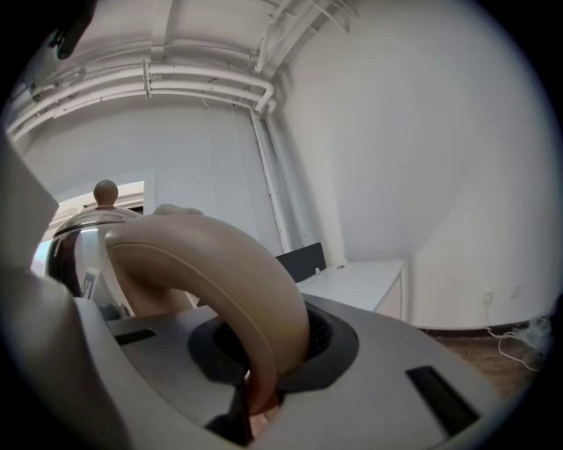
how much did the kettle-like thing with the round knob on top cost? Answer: can't tell from the photo
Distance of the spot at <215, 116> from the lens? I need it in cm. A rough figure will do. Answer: About 111 cm.
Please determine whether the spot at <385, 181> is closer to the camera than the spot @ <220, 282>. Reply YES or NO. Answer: NO.
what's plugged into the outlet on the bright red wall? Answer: the wall is actually white, not red, and there's a white cord by the outlet.
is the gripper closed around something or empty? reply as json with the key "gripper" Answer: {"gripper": "closed around something"}
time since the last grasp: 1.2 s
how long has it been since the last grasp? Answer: 1.2 seconds
